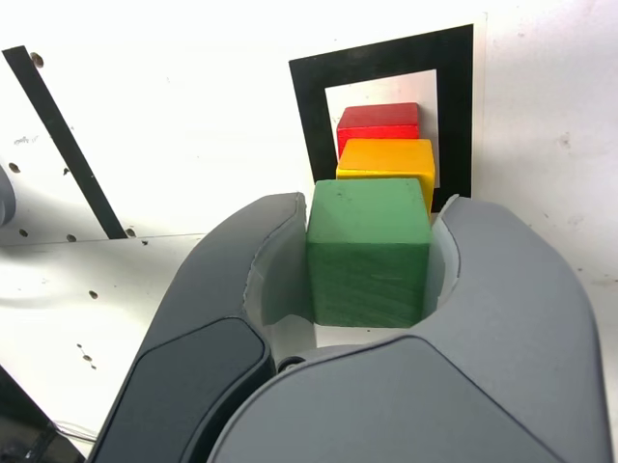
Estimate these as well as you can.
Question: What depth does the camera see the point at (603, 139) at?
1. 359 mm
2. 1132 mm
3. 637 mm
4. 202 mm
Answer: 4.

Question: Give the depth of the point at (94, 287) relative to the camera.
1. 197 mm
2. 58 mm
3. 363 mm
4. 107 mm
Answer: 3.

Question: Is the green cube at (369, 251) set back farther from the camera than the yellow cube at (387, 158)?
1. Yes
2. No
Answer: 2.

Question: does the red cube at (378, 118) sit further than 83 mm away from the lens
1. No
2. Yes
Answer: 2.

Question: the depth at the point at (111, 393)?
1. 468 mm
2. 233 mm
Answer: 1.

